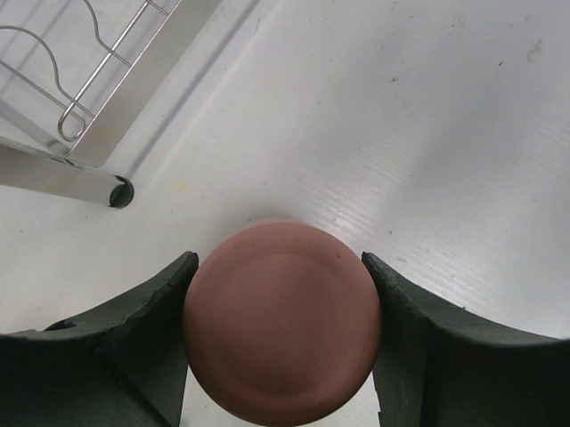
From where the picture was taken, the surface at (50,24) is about 0.26 meters away.
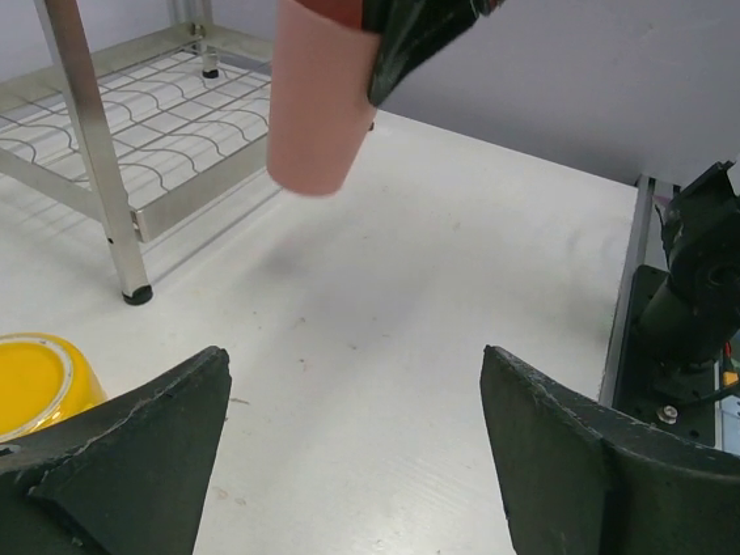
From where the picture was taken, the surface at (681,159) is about 0.64 meters away.
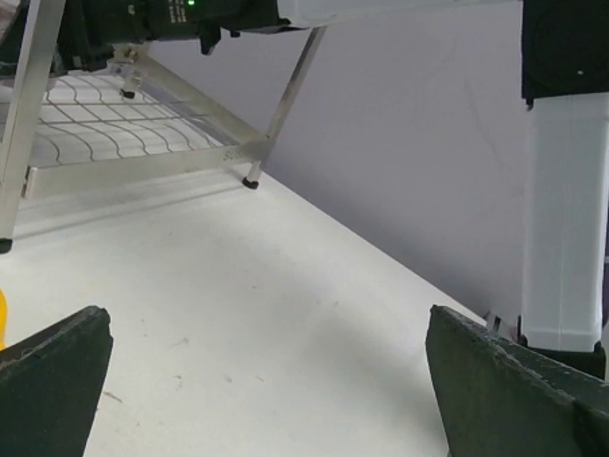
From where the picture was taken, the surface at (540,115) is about 0.38 meters away.
